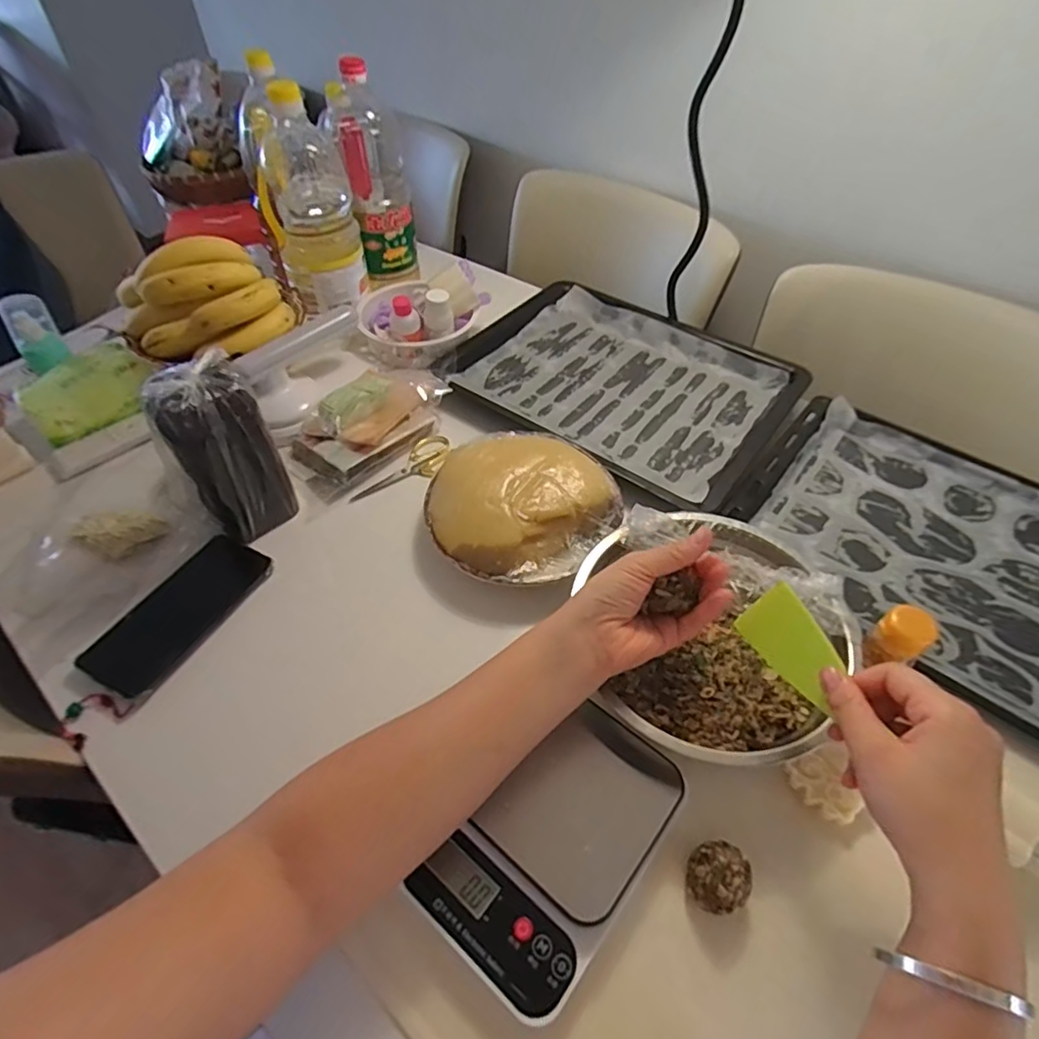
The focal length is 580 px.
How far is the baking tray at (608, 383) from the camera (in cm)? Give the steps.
Endpoints: (468, 341), (763, 449)
Actual size ≈ 40.2 cm
Apparent size = sqrt((763 - 468)^2 + (449 - 341)^2) = 314 px
Depth = focal length * actual size / apparent size = 580 * 40.2 / 314 = 74.3 cm
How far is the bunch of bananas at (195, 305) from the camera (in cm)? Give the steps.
Endpoints: (119, 302), (288, 302)
Actual size ≈ 20.0 cm
Apparent size = 288 - 119 = 169 px
Depth = focal length * actual size / apparent size = 580 * 20.0 / 169 = 68.6 cm
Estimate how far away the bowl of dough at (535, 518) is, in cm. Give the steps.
Endpoints: (423, 508), (623, 508)
Actual size ≈ 20.2 cm
Apparent size = 623 - 423 = 200 px
Depth = focal length * actual size / apparent size = 580 * 20.2 / 200 = 58.6 cm
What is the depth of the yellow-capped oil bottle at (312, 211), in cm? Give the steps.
Endpoints: (269, 82), (338, 308)
Actual size ≈ 29.5 cm
Apparent size = sqrt((338 - 269)^2 + (308 - 82)^2) = 236 px
Depth = focal length * actual size / apparent size = 580 * 29.5 / 236 = 72.5 cm
